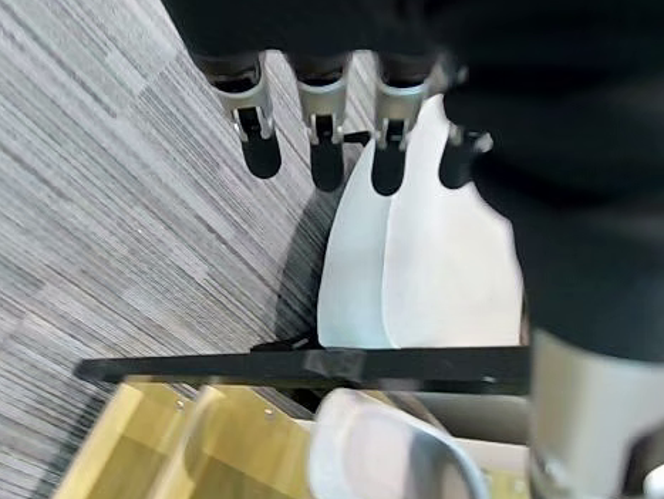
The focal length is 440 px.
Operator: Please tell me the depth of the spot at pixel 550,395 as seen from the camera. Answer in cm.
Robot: 9.2 cm.
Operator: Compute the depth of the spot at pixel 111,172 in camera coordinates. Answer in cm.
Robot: 72.7 cm.
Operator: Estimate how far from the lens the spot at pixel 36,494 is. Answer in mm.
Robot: 581 mm.
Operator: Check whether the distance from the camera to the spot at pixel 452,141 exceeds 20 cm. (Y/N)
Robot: N.
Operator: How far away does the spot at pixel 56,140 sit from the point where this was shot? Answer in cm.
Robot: 67.4 cm.
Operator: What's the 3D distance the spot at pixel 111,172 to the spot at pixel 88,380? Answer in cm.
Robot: 30.7 cm.
